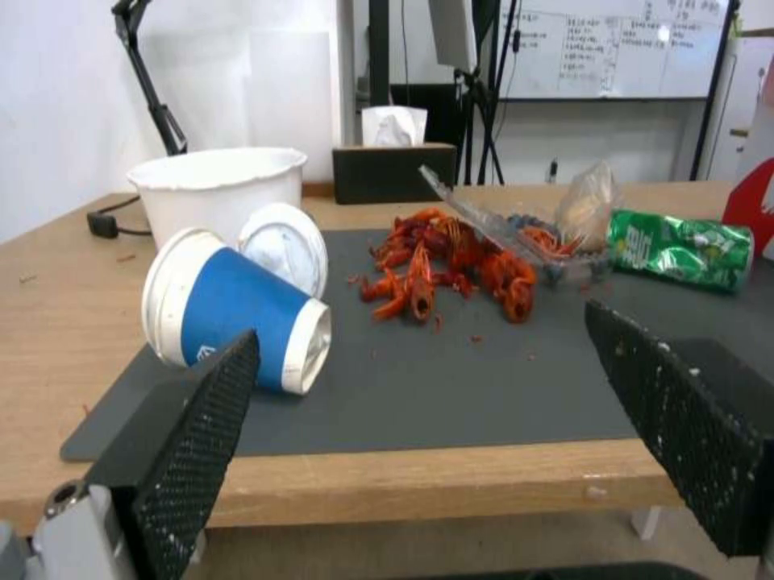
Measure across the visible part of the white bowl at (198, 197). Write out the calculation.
True span ≈ 18.4 cm
Edge pixels: (143, 200), (301, 194)
Span in pixels = sqrt((301 - 143)^2 + (200 - 194)^2) = 158 px
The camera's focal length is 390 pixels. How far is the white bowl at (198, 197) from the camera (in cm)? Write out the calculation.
Depth = focal length * true span / span in pixels = 390 * 18.4 / 158 = 45.4 cm
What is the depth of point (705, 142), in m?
2.666
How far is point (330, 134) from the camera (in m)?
0.774
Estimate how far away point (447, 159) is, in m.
0.733
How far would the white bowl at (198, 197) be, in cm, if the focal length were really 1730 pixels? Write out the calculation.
Depth = focal length * true span / span in pixels = 1730 * 18.4 / 158 = 201.5 cm
